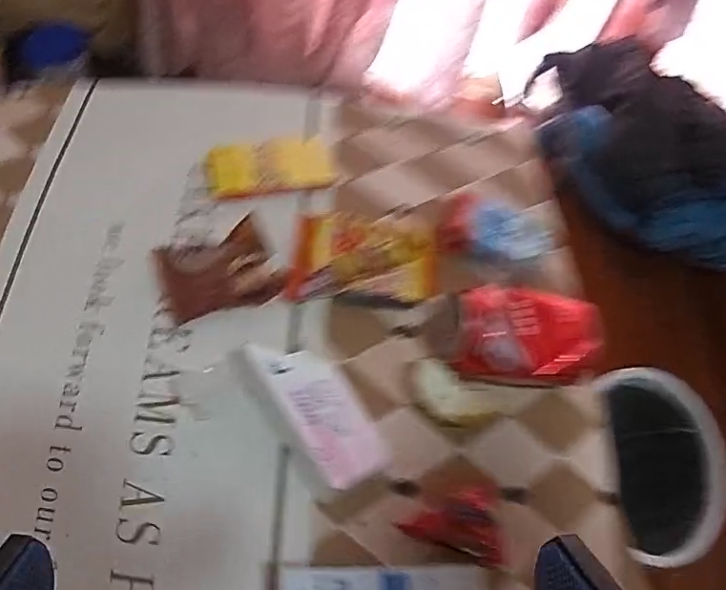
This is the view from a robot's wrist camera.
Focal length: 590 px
Say whether the pink box at pixel (321, 413) sits closer to the lens than the yellow snack bag at pixel (363, 261) does. Answer: yes
depth from camera for the brown wrapper at pixel (216, 275)
Tell me briefly. Answer: I'd estimate 41 cm.
If you measured straight from the small red wrapper at pixel (454, 518) to the yellow packet at pixel (268, 167) with a ruler, what would you get? Tell me briefly. Answer: About 32 cm, straight-line.
i need the depth for the crushed red can at pixel (526, 332)
Tell me briefly. Answer: Approximately 40 cm.
Do you think the checked tablecloth at pixel (96, 256) or the yellow packet at pixel (268, 167) is closer to the camera? Tell me briefly. Answer: The checked tablecloth is nearer.
